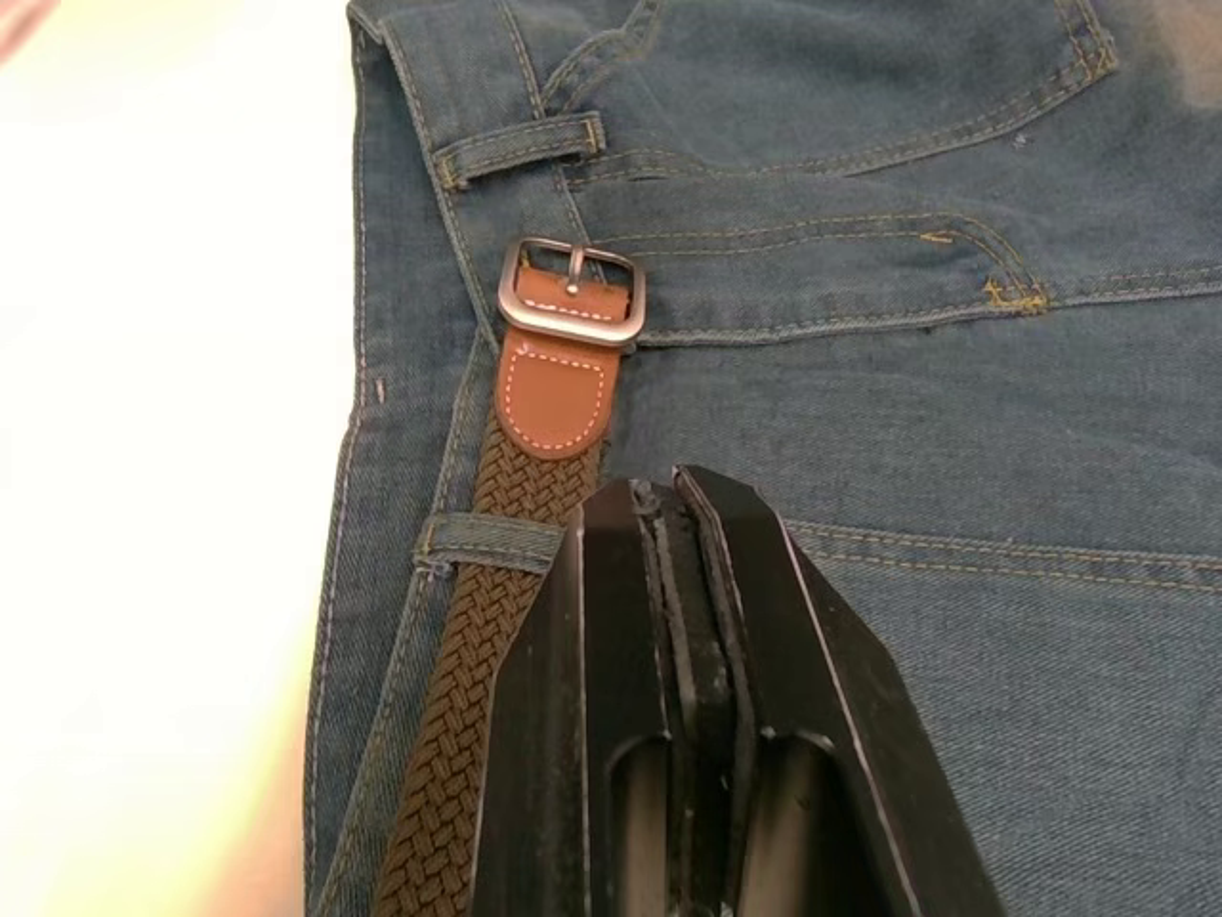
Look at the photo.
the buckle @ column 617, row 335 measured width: 1.2 inches
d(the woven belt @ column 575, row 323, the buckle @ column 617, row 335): 0.3 inches
